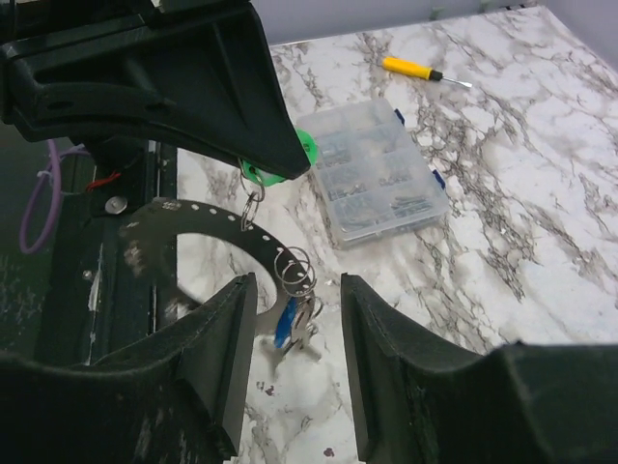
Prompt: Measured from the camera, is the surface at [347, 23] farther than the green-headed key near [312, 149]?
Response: Yep

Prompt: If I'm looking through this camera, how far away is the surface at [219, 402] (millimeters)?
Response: About 96 mm

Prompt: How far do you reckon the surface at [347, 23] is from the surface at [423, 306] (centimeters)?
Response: About 59.1 cm

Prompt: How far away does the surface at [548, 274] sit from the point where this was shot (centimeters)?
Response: About 42.9 cm

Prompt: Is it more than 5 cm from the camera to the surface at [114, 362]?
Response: Yep

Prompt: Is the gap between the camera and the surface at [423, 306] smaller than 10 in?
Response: Nope

